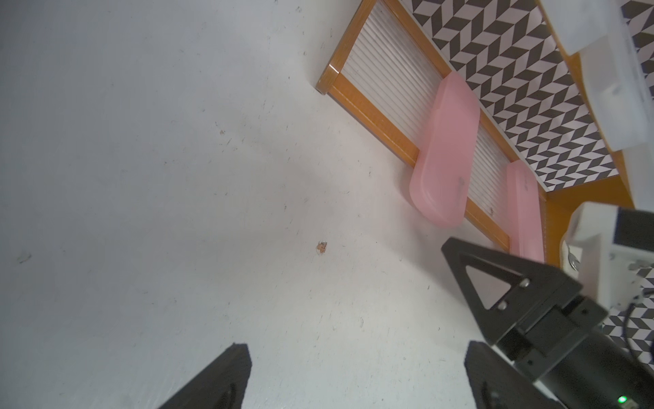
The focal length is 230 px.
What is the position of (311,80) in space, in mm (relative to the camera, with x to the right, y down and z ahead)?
(-34, -132, 237)

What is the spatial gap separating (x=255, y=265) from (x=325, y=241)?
66 millimetres

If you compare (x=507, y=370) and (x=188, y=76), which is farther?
(x=188, y=76)

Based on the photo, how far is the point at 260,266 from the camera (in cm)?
18.0

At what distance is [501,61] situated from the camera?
15.43 inches

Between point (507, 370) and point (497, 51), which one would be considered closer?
point (507, 370)

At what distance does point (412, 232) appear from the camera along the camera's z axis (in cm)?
28.2

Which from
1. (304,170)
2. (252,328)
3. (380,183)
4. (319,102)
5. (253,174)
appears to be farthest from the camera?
(380,183)

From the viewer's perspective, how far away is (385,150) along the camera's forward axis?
28.1cm

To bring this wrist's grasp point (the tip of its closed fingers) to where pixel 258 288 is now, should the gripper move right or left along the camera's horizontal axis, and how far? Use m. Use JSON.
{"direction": "left", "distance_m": 0.066}

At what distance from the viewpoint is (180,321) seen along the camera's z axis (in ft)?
0.48

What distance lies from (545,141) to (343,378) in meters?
0.58

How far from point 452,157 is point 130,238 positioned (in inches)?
12.83

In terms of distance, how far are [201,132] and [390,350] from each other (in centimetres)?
25.1

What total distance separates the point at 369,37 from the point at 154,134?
248mm

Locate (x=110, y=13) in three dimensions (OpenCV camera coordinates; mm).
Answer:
(-162, -132, 159)

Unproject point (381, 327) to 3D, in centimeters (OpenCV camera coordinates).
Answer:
(3.8, 10.4, 23.2)

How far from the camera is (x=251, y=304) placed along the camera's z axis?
17.1 centimetres

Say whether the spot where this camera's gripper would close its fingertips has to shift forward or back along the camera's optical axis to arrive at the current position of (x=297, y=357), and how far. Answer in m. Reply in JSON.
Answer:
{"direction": "forward", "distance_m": 0.085}

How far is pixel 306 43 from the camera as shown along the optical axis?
23.9cm

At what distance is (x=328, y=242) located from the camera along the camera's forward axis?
217 millimetres

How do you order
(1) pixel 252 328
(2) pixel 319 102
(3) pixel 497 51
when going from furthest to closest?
(3) pixel 497 51 > (2) pixel 319 102 > (1) pixel 252 328

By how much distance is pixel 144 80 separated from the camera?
0.16 metres

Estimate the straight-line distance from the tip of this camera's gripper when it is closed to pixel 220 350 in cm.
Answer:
10.9

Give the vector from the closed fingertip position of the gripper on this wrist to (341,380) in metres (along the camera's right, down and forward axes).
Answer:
(-0.002, 0.081, 0.101)

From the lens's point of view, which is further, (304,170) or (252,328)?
(304,170)

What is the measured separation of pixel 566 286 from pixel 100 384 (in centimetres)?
28.4
